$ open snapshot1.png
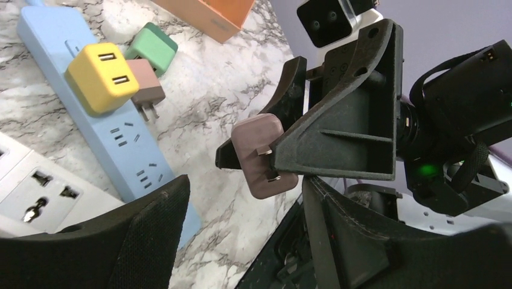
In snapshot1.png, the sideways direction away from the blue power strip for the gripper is right.
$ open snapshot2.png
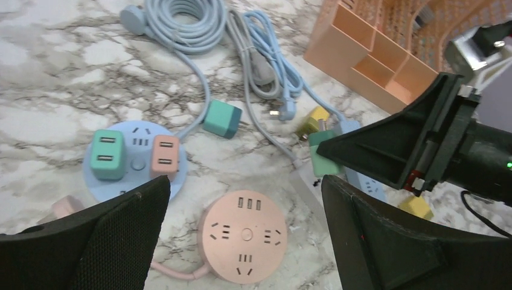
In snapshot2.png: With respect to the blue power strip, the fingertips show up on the right side of the frame.
